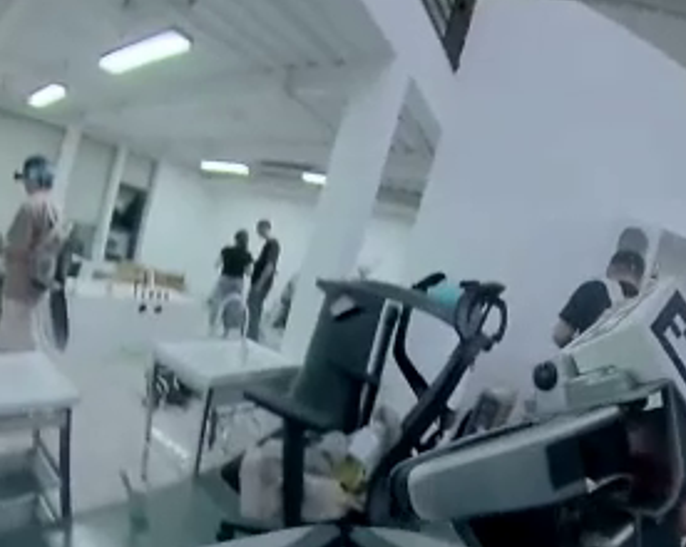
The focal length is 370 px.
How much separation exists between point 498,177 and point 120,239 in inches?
206.76

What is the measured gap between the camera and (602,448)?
131 mm

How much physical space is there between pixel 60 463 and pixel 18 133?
5730 millimetres

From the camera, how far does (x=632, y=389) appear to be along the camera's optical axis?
0.489 ft

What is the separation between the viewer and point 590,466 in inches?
5.02

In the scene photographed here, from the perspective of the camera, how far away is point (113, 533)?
3.208 ft

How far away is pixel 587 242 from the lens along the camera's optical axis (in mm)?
2200

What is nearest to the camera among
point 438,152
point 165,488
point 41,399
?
point 41,399

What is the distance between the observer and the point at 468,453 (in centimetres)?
13.2

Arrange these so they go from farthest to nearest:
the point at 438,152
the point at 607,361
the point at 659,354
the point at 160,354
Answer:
the point at 438,152
the point at 160,354
the point at 607,361
the point at 659,354

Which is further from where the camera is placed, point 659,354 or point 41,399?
point 41,399

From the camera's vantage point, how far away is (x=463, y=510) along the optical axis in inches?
4.81

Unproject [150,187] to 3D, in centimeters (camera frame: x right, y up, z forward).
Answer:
(-293.6, 140.2, 548.4)

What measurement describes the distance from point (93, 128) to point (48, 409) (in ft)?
18.086

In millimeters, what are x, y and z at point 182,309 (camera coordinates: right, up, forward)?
(-1904, -385, 4242)

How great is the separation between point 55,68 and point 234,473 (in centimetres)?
483.0

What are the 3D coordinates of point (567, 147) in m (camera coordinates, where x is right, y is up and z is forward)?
(1.525, 0.911, 2.378)

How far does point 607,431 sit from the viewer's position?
5.28 inches

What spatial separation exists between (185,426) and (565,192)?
119.31 inches

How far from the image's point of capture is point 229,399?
1.636 meters

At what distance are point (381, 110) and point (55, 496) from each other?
2540 mm

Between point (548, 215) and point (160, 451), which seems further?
point (548, 215)
